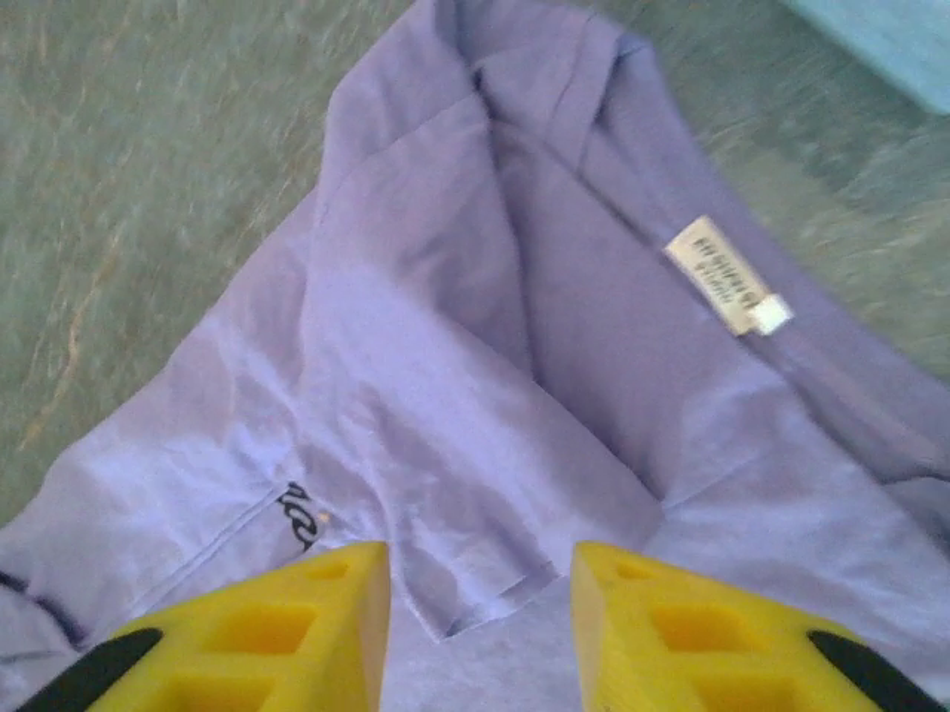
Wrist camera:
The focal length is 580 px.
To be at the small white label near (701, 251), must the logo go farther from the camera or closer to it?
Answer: Closer
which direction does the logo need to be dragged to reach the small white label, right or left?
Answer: Right
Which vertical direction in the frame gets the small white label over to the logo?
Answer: Down
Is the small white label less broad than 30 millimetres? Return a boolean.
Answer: True
